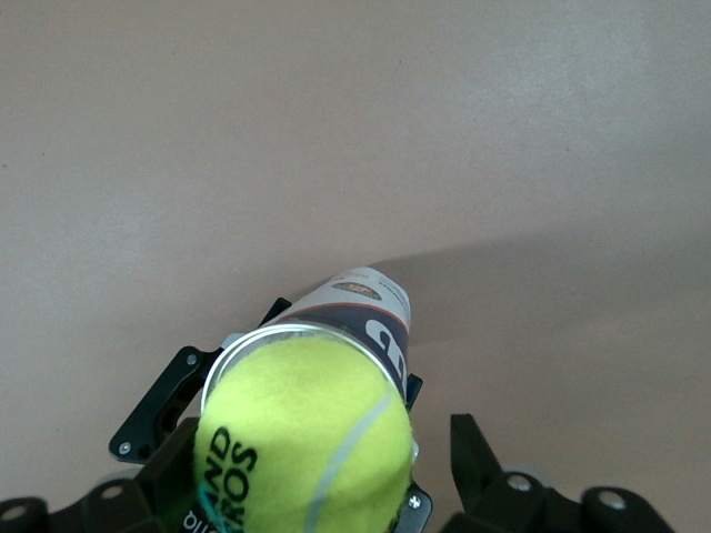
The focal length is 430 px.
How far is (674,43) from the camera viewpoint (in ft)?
0.964

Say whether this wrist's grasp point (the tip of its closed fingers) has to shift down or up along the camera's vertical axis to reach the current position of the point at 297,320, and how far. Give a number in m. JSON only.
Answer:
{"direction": "up", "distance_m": 0.041}

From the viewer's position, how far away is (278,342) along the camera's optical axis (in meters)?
0.140

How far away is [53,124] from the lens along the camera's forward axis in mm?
358

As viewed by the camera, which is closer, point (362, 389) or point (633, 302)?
point (362, 389)

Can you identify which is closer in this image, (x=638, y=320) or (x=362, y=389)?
(x=362, y=389)

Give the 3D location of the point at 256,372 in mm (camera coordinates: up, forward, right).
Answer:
(-31, 129, -31)

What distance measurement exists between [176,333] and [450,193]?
261mm

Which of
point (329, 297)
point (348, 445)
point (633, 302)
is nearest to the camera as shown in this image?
point (348, 445)

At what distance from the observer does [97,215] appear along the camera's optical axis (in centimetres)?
36.7

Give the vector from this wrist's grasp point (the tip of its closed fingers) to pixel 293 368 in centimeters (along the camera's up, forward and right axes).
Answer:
(3.0, -3.5, -0.8)

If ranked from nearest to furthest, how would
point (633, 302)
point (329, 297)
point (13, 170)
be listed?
point (329, 297), point (633, 302), point (13, 170)

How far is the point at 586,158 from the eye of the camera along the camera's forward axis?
312mm

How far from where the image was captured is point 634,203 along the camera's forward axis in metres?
0.313

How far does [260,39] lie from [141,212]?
17.1 cm

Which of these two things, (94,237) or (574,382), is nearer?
(574,382)

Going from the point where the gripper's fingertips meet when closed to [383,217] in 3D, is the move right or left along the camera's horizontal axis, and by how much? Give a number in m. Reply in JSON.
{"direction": "right", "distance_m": 0.031}

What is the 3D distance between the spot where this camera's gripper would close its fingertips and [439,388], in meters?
0.209

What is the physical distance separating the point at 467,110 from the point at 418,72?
0.150 ft

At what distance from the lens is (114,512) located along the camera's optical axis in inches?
3.79

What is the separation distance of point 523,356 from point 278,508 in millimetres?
273

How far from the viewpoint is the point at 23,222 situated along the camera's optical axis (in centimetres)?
37.6

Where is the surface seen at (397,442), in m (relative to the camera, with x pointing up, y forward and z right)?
(-0.052, 0.128, 0.012)

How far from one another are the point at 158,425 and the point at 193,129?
23.1 centimetres

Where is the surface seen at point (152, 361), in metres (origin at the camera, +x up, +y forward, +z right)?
(-0.083, 0.382, -0.183)

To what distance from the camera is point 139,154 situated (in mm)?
353
